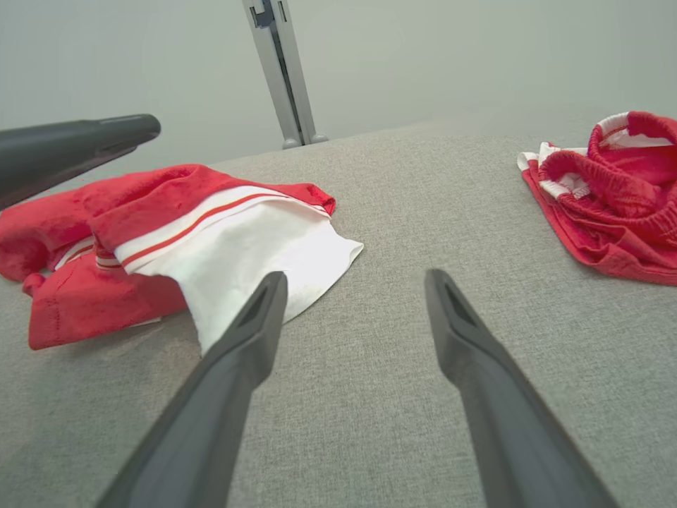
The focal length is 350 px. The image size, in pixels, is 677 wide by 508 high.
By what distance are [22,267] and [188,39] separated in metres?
0.58

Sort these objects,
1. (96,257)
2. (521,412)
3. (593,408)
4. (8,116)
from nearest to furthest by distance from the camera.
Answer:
(521,412)
(593,408)
(96,257)
(8,116)

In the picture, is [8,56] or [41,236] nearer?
[41,236]

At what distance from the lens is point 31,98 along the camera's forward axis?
72.3 cm

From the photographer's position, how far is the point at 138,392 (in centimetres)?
21.5

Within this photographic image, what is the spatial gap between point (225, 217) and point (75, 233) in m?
0.16

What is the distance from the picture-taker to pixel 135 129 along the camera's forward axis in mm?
146

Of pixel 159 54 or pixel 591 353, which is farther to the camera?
pixel 159 54

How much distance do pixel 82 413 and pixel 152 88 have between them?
732 millimetres

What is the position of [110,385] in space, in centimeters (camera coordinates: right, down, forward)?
(-14.8, 8.5, 22.2)

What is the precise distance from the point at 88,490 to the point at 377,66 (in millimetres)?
795

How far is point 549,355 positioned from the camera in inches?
7.57

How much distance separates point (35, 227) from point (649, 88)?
1.15m

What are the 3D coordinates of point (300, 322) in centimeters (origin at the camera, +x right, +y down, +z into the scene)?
(-2.6, 4.6, 23.2)

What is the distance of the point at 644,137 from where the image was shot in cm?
26.5

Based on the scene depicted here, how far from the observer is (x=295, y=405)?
7.70 inches

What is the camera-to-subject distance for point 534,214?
10.71 inches

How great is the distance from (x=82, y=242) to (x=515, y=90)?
33.99 inches

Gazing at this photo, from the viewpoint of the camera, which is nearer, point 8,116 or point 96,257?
point 96,257

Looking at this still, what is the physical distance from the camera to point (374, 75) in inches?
29.29

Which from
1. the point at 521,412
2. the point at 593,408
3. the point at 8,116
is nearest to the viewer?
the point at 521,412

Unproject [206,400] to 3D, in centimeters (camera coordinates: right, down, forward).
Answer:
(-2.5, 2.8, 6.6)

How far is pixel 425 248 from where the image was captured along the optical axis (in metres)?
0.26
